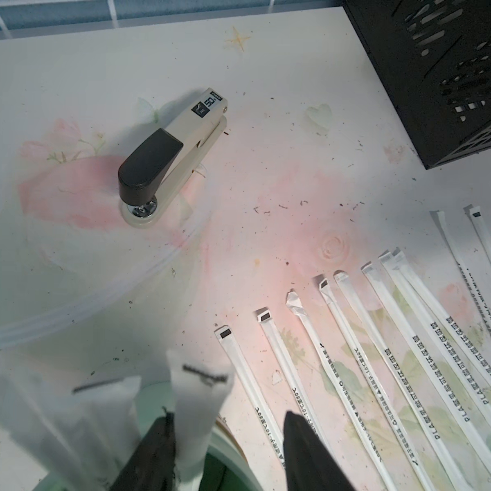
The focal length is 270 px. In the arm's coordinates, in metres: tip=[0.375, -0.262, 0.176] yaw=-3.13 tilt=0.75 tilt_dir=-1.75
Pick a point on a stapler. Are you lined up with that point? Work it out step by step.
Stapler: at (156, 169)
Going straight down, the gripper lands at: (198, 371)
Offset right in the picture ≈ -0.041 m
Offset up in the picture ≈ 0.152 m
Picture right, in the arm's axes = (cos(yaw), sin(yaw)) = (cos(-3.13), sin(-3.13)) = (-1.000, -0.012)
Picture up, in the arm's axes = (-sin(yaw), cos(yaw)) = (0.012, -1.000)
Move = offset right * picture right + offset up * picture up = -0.041 * (-1.000, -0.012) + 0.152 * (0.012, -1.000) = (0.043, -0.152) m
Target = tip + move = (0.375, -0.262) + (0.043, -0.152) = (0.418, -0.414) m
Distance to move = sqrt(0.043^2 + (-0.152)^2) = 0.158 m
Lined up (within 0.02 m)? 0.158 >= 0.02, so no
